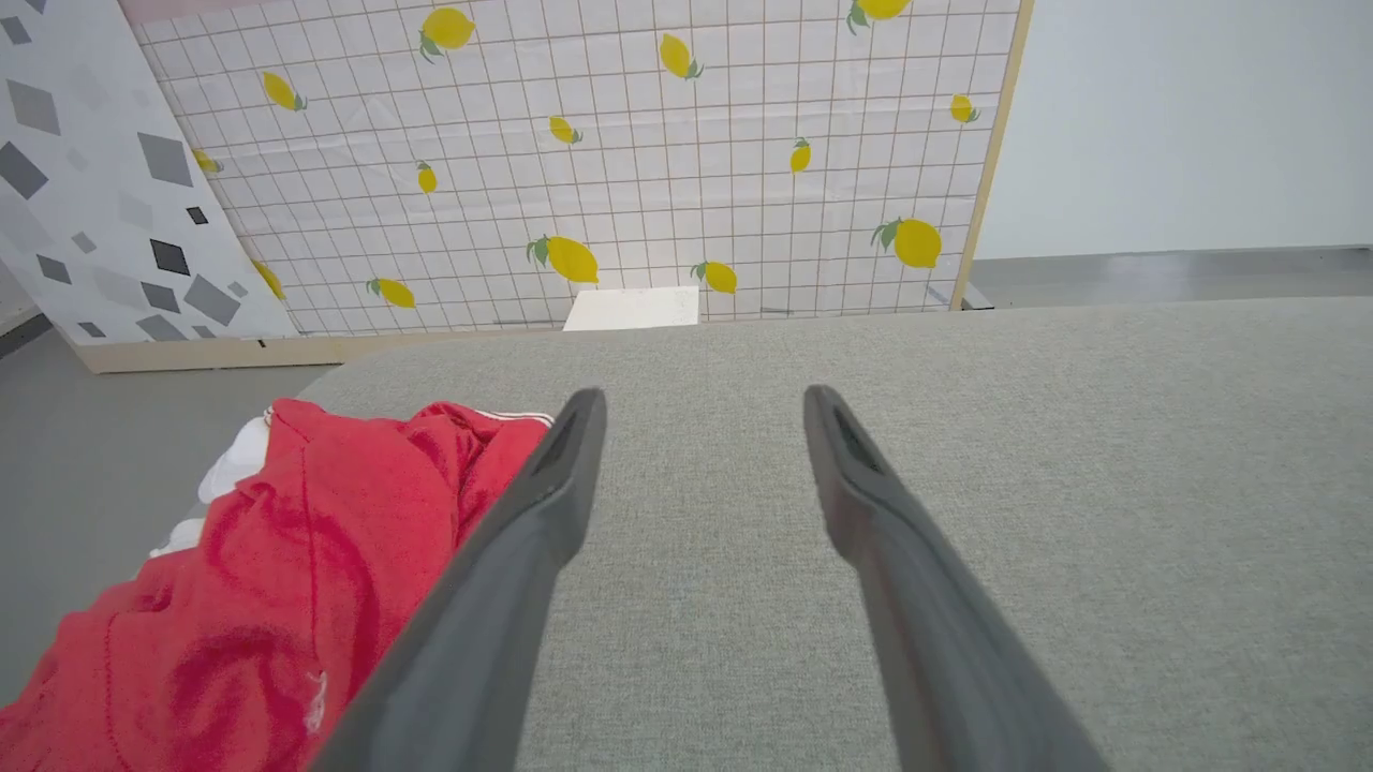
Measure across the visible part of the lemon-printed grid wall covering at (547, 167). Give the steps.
True size ≈ 125.5 cm
Edge pixels: (207, 167), (982, 167)
Size in the image = 982 − 207 = 775 px
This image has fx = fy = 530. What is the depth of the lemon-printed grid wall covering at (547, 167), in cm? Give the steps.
Distance from the camera = focal length × true size / size in the image = 530 × 125.5 / 775 = 85.8 cm
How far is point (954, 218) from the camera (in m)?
0.858
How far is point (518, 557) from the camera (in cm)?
7.4
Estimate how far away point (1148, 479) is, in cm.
26.0
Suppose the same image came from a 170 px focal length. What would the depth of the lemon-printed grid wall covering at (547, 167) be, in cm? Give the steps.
Distance from the camera = focal length × true size / size in the image = 170 × 125.5 / 775 = 27.5 cm
